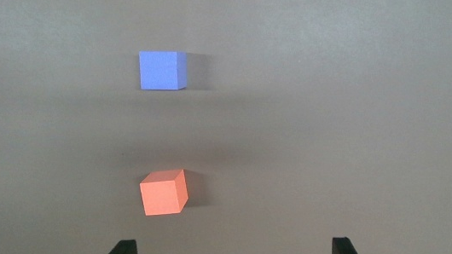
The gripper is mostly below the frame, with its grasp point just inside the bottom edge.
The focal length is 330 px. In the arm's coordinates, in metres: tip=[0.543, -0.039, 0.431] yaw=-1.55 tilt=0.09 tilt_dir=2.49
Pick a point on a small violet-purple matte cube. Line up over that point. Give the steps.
Small violet-purple matte cube: pixel (163, 72)
Where the gripper would land: (262, 111)
Offset right in the picture ≈ -0.153 m
Offset up in the picture ≈ 0.074 m
Picture right, in the arm's axes = (cos(yaw), sin(yaw)) = (cos(-1.55), sin(-1.55)) = (0.021, -1.000)
Picture up, in the arm's axes = (-sin(yaw), cos(yaw)) = (1.000, 0.021)
Move = offset right × picture right + offset up × picture up = -0.153 × (0.021, -1.000) + 0.074 × (1.000, 0.021) = (0.071, 0.155) m
New position = tip + move = (0.543, -0.039) + (0.071, 0.155) = (0.614, 0.116) m
Distance to move = √(0.071² + 0.155²) = 0.170 m
Already lined up (within 0.02 m)? 0.170 ≥ 0.02, so no
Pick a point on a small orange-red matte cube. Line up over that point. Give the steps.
Small orange-red matte cube: pixel (165, 193)
Where the gripper would land: (262, 111)
Offset right in the picture ≈ -0.166 m
Offset up in the picture ≈ -0.132 m
Picture right, in the arm's axes = (cos(yaw), sin(yaw)) = (cos(-1.55), sin(-1.55)) = (0.021, -1.000)
Picture up, in the arm's axes = (-sin(yaw), cos(yaw)) = (1.000, 0.021)
Move = offset right × picture right + offset up × picture up = -0.166 × (0.021, -1.000) + (-0.132) × (1.000, 0.021) = (-0.135, 0.163) m
New position = tip + move = (0.543, -0.039) + (-0.135, 0.163) = (0.408, 0.124) m
Distance to move = √((-0.135)² + 0.163²) = 0.212 m
Already lined up (within 0.02 m)? 0.212 ≥ 0.02, so no
